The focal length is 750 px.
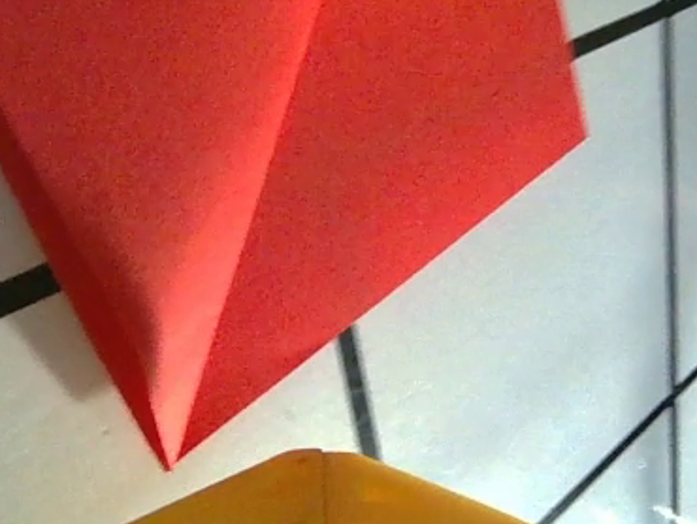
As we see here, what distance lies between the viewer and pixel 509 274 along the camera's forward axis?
14.2 centimetres

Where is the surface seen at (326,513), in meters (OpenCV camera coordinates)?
(-0.002, 0.025, 0.076)

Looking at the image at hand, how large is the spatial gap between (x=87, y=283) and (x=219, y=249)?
1.8cm

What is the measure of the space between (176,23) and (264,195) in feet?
0.085

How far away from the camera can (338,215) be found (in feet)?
0.361

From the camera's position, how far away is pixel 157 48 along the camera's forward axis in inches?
3.31

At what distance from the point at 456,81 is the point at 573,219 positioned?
0.046 meters

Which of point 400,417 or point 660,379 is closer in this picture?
point 400,417

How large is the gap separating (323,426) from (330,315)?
1.8 cm

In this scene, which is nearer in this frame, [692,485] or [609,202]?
[609,202]

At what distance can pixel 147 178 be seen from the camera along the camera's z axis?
0.287 feet

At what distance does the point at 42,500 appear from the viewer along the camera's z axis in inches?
3.50

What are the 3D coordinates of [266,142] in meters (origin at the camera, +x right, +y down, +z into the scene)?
(-0.011, -0.016, 0.098)

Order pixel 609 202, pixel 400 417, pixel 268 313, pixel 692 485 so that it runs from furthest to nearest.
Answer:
pixel 692 485
pixel 609 202
pixel 400 417
pixel 268 313

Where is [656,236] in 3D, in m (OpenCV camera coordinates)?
(0.072, -0.006, 0.178)

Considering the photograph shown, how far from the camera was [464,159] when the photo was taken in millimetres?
126

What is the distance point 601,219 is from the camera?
0.523 ft

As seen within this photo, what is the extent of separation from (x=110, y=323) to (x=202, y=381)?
1.7 centimetres

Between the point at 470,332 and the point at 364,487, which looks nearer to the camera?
the point at 364,487

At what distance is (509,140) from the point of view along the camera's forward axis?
0.133 m

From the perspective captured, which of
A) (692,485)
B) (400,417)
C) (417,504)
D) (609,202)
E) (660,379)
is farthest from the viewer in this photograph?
(692,485)

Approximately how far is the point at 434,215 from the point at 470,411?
0.041 metres

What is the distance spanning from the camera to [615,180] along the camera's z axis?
0.160 m
